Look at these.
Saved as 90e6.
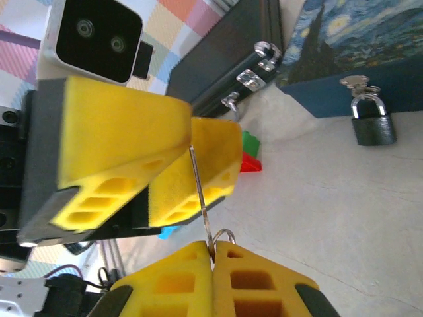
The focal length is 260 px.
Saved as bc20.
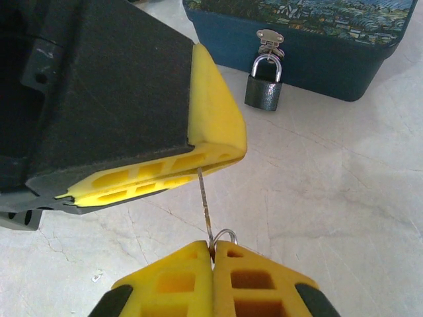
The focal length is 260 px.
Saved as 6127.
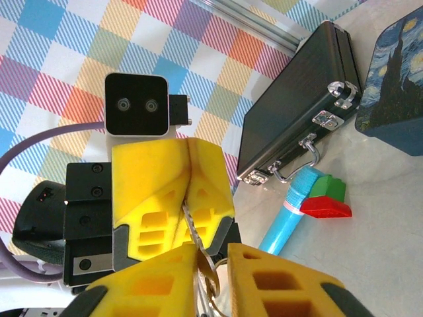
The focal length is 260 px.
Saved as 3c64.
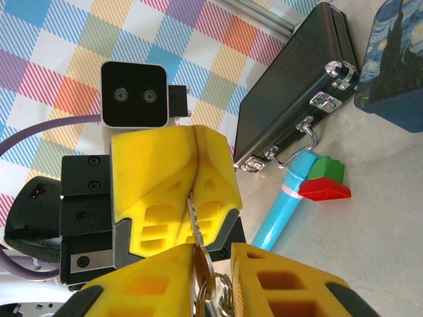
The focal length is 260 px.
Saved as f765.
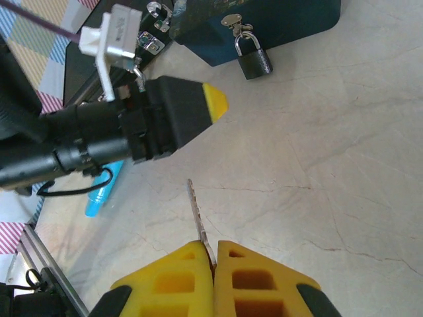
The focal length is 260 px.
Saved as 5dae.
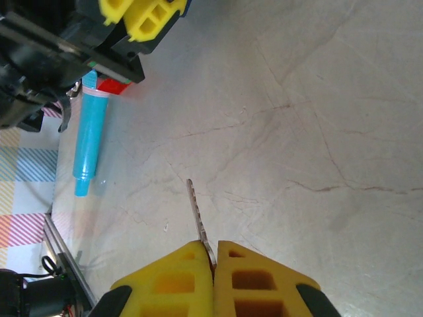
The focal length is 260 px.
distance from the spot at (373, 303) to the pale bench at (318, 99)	10.3 centimeters
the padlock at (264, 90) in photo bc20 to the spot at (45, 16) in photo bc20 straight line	19.6 centimeters
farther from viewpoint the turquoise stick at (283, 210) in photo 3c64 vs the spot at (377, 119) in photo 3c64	the turquoise stick at (283, 210) in photo 3c64
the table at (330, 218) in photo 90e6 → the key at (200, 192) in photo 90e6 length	20.2 centimeters
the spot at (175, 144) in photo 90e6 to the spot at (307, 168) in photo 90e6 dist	25.7 centimeters
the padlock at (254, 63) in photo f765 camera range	28.1 centimeters
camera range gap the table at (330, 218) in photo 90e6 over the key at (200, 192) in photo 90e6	15.3 centimeters
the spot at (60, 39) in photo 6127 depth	66.7 centimeters
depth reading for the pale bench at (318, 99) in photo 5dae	14.2 centimeters
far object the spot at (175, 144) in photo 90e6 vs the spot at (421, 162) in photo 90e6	the spot at (421, 162) in photo 90e6
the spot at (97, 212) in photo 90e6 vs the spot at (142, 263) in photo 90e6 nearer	the spot at (97, 212) in photo 90e6
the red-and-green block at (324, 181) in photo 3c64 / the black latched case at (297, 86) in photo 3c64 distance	17.2 centimeters
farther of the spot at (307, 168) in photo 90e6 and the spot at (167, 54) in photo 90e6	the spot at (167, 54) in photo 90e6
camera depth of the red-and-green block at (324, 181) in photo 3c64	32.7 centimeters
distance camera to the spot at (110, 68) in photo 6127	70.1 centimeters
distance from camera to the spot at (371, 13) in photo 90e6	21.9 centimeters
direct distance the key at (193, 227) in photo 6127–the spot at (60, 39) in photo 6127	76.4 centimeters
